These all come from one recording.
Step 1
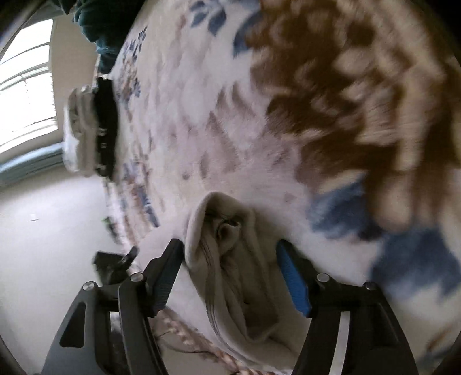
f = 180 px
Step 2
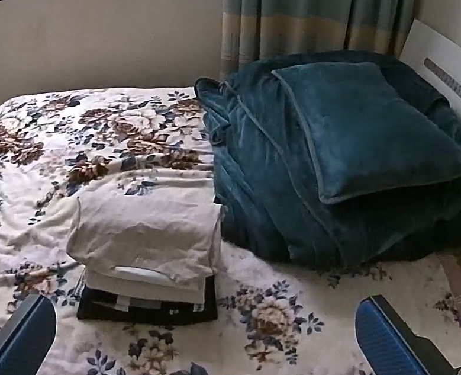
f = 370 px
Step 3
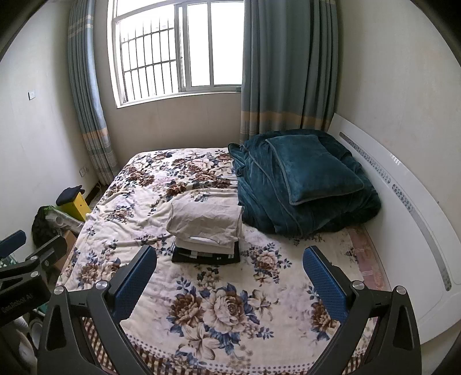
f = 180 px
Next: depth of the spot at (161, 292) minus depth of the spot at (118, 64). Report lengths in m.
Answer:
About -0.585 metres
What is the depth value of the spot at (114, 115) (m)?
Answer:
About 1.482 metres
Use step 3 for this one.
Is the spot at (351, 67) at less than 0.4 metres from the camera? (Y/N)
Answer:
N
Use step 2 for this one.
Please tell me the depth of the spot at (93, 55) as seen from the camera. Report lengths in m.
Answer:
About 1.597 metres
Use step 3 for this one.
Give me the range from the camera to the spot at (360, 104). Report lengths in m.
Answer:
About 0.904 metres
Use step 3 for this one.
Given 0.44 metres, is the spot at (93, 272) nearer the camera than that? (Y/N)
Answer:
N
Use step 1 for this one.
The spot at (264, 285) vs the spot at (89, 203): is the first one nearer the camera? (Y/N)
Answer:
Y
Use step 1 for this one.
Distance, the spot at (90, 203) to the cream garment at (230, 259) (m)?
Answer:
About 2.838 metres
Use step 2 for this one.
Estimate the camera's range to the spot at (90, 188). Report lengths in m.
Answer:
About 1.021 metres
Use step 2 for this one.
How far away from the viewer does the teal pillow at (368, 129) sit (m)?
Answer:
About 0.824 metres
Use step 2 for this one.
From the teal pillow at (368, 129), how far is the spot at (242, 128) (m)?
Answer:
About 0.392 metres
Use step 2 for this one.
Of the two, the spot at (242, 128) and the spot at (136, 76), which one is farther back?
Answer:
The spot at (136, 76)
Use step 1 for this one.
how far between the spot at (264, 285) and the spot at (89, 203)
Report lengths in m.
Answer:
About 2.864 metres
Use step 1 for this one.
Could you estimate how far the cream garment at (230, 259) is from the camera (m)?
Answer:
About 0.116 metres
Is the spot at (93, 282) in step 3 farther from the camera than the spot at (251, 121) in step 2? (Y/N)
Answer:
N
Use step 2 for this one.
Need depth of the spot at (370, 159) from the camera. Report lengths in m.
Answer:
About 0.752 metres
